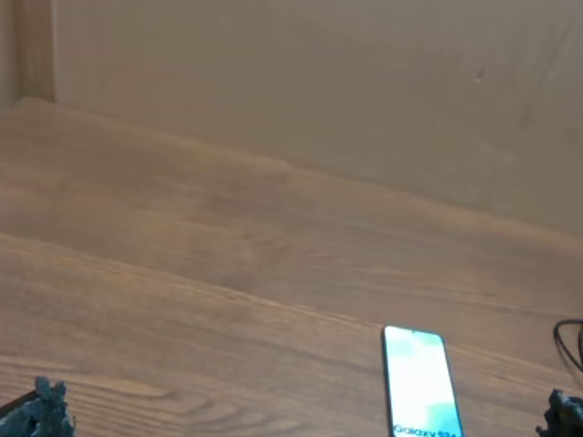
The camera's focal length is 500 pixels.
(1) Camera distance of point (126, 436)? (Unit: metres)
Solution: 0.437m.
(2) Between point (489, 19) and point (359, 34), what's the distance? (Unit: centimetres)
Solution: 19.9cm.
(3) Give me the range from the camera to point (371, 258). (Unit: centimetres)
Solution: 72.6cm.
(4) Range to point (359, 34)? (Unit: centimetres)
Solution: 80.5cm.
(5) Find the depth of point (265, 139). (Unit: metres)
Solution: 0.918m.
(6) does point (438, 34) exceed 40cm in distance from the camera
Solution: Yes.
